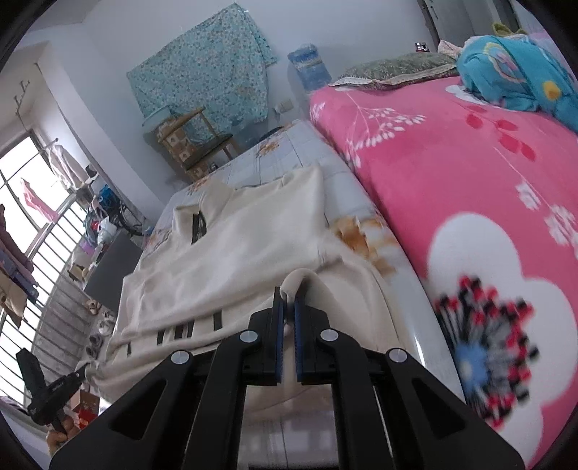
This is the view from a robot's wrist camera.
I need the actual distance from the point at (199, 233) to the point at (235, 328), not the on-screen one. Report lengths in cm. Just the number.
25.7
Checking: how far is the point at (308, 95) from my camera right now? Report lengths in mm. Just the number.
1582
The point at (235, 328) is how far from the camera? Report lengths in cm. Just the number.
20.5
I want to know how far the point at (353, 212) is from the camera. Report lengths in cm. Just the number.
26.3
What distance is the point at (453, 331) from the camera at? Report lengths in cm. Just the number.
13.0
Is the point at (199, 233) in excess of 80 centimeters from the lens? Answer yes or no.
No
